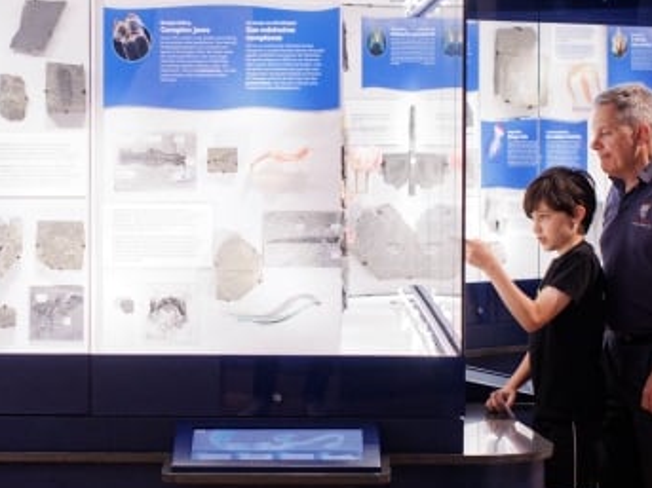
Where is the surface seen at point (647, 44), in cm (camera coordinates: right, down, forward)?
(127, -79, 793)

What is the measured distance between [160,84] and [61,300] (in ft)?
1.97

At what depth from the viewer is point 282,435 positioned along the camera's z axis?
489 centimetres

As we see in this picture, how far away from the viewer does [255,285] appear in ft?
16.4

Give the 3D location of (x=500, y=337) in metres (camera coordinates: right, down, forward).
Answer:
(0.65, 0.35, 7.45)

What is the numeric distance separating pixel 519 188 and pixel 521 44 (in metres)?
0.54

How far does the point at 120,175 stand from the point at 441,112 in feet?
2.69

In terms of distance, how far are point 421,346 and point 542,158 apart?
268cm

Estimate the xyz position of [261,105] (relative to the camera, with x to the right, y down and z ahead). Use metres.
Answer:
(-0.16, -0.35, 5.00)

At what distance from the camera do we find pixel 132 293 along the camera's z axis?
4.99 metres

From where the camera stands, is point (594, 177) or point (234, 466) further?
point (594, 177)

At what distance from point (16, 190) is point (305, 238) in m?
0.74

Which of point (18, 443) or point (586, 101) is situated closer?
point (18, 443)

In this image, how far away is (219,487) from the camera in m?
4.95

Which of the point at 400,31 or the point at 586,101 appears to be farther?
the point at 586,101

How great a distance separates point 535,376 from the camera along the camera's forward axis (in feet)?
17.9

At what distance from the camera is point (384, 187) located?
16.3 ft

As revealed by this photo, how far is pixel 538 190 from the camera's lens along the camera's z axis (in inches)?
211

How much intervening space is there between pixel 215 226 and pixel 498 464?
0.92 meters

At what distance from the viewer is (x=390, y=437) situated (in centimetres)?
500

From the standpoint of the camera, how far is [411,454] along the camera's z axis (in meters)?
4.96
